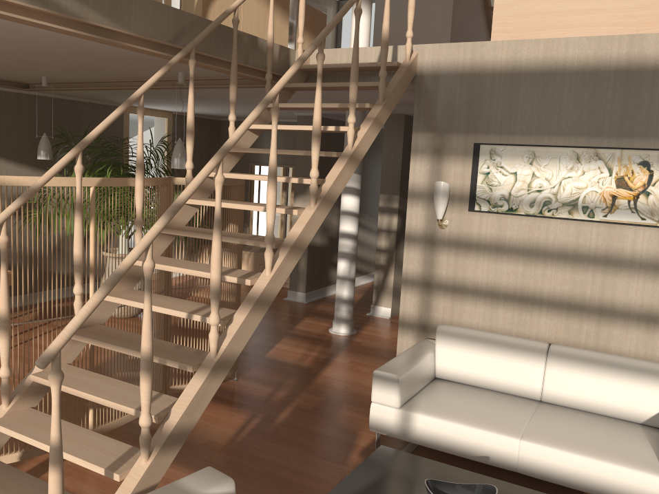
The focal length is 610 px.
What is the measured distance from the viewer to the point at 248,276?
10.5 ft

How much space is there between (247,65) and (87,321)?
7.26 feet

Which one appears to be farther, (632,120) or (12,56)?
(12,56)

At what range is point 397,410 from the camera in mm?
3632

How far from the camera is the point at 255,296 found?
10.1 ft

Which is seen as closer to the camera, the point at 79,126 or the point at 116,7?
the point at 116,7

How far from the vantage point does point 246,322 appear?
299 centimetres

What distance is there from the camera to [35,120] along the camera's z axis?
22.4ft

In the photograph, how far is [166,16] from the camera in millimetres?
3723

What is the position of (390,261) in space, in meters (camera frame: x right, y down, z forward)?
(0.72, 0.17, 7.25)

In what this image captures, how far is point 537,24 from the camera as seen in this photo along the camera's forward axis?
428 cm

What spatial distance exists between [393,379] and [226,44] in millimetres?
2534

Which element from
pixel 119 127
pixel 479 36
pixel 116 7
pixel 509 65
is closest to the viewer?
pixel 116 7

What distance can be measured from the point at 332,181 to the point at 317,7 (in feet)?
14.0

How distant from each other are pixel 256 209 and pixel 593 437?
2247mm

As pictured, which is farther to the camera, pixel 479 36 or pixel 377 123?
pixel 479 36

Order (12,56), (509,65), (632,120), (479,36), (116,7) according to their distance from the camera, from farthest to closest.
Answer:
(479,36) > (12,56) > (509,65) > (632,120) > (116,7)

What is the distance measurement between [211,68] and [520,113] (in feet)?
7.07

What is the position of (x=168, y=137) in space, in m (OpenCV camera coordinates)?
(-2.29, -1.55, 8.65)

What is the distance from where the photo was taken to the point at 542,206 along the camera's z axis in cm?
417

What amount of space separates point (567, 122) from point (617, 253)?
3.03 feet

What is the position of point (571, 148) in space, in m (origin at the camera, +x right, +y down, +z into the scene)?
(1.60, -0.65, 4.05)

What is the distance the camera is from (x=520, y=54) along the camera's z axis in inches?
164
